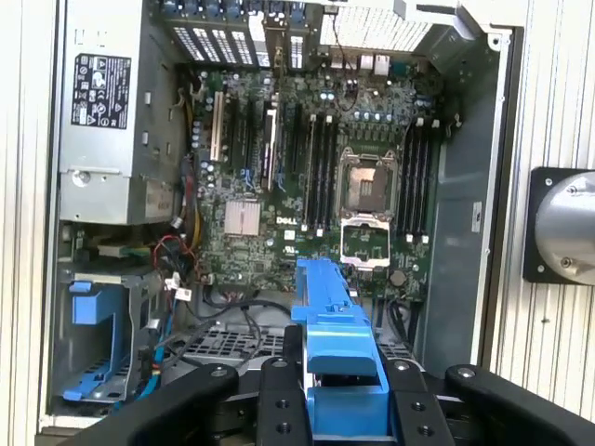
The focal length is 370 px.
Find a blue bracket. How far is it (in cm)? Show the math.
Pixel: (341, 347)
Opposite edges: (306, 353), (375, 341)
Size in the image = √((375 - 306)² + (353 - 341)²) = 70 px
Actual size ≈ 2.1 cm
Depth = focal length · actual size / size in the image = 370 · 2.1 / 70 = 11.1 cm
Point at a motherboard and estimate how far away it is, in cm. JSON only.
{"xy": [317, 163], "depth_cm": 48.1}
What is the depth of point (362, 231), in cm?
48.9
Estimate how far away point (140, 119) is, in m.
0.35
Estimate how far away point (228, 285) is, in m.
0.50
